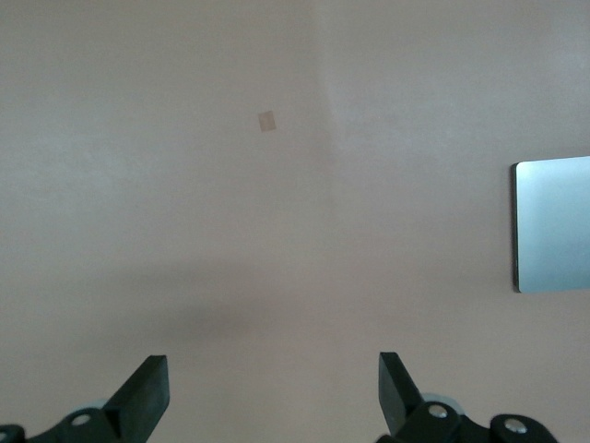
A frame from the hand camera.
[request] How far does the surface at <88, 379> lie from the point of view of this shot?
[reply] Around 0.613 meters.
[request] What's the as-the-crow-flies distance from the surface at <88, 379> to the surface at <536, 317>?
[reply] Around 0.765 meters.
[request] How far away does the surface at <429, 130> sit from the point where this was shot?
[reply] Around 0.555 meters.
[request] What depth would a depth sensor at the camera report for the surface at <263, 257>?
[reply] Around 0.583 meters.
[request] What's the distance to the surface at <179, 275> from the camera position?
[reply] Around 0.589 meters.
